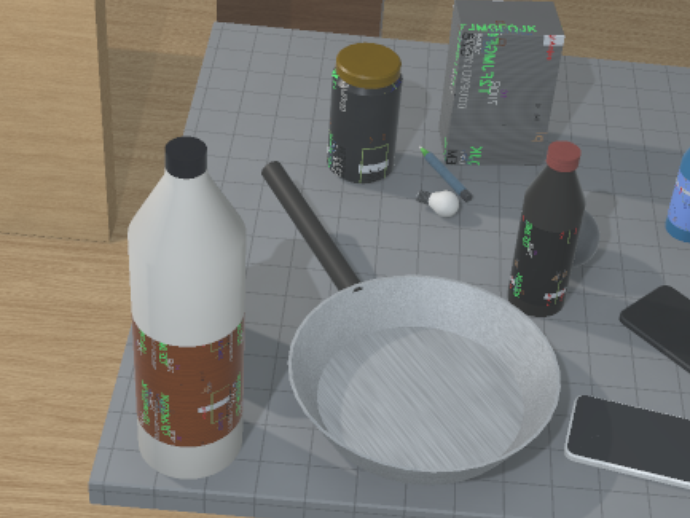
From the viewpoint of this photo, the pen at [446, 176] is 5.0 ft away.
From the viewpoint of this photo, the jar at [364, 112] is 4.8 ft away.
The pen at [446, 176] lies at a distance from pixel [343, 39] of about 1.0 ft.
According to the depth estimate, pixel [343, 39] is 5.7 ft from the camera.
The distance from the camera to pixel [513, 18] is 4.8 ft.
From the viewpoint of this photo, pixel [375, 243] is 4.8 ft away.
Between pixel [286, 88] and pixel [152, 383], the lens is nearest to pixel [152, 383].
